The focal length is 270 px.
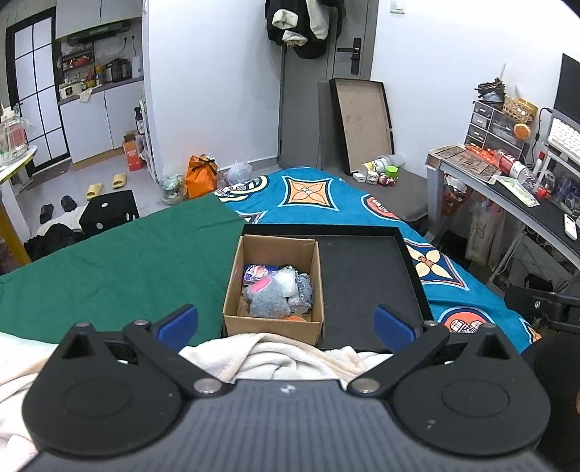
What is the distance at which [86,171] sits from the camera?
6.708 feet

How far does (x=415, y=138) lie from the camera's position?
1.089 metres

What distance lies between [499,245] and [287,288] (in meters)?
0.835

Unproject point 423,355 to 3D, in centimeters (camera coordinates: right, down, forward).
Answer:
(4.1, 3.4, 6.8)

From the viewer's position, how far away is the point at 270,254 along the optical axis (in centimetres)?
55.7

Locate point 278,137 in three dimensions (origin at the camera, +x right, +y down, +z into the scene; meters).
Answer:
(-0.061, -0.813, 1.988)

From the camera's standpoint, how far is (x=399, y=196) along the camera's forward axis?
95.3 cm

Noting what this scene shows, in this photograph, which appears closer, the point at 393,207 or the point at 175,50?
the point at 393,207

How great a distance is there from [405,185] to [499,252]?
1.596 ft

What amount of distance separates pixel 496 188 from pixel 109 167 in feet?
8.941

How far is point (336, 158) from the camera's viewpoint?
1.082 metres

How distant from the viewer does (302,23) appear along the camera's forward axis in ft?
3.504

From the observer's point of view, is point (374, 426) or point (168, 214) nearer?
point (374, 426)

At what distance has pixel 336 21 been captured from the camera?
108.6 centimetres

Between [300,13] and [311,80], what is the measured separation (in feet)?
1.596

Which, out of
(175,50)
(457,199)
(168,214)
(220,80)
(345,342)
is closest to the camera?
(345,342)

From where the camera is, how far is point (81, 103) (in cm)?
174.1

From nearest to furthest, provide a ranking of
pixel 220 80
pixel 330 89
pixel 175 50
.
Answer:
pixel 330 89
pixel 175 50
pixel 220 80

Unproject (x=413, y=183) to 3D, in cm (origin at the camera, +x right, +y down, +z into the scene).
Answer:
(55.6, -25.7, 106.9)

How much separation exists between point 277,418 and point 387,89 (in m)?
1.395

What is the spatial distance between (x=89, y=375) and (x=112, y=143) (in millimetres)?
2922

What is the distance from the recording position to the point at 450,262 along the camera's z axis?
0.635 m

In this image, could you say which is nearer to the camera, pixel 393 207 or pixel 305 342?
pixel 305 342
